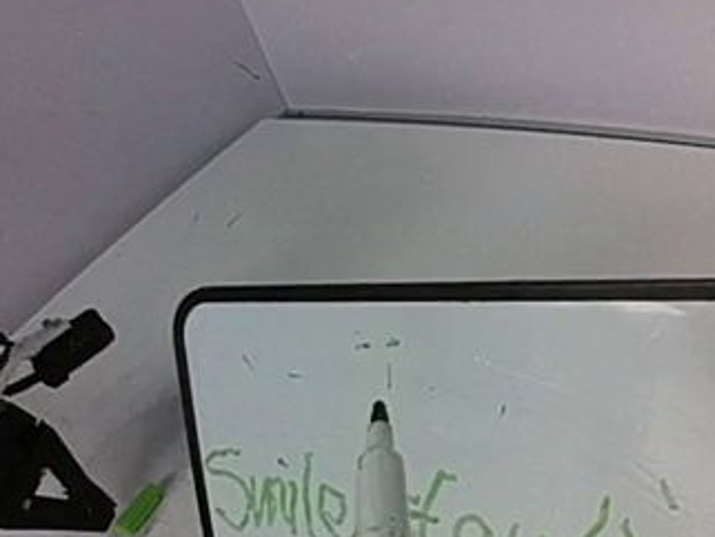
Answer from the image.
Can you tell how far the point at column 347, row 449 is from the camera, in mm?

263 millimeters.

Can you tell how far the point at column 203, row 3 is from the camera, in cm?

93.4 centimeters.

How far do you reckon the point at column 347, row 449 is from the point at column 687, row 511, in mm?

118 millimeters.

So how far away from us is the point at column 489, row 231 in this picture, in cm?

60.2 centimeters.

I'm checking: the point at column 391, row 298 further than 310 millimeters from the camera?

No.

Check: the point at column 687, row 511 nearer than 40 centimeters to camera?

Yes.

